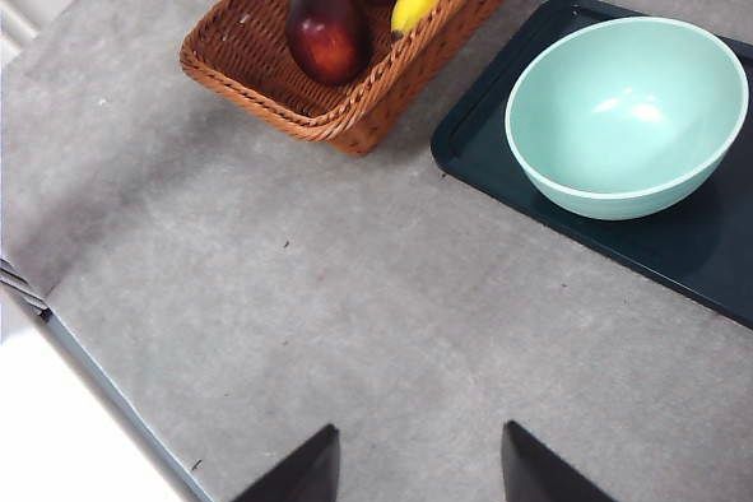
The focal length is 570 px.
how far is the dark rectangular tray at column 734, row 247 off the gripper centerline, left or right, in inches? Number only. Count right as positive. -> 6.7
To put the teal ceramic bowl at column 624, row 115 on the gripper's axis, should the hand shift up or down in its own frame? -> up
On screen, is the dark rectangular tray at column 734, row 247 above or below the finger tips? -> Above.
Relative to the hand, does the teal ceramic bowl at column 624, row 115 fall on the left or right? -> right
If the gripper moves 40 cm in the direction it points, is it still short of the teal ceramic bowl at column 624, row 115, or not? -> No.
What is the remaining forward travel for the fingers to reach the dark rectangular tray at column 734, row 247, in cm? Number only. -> 19.5
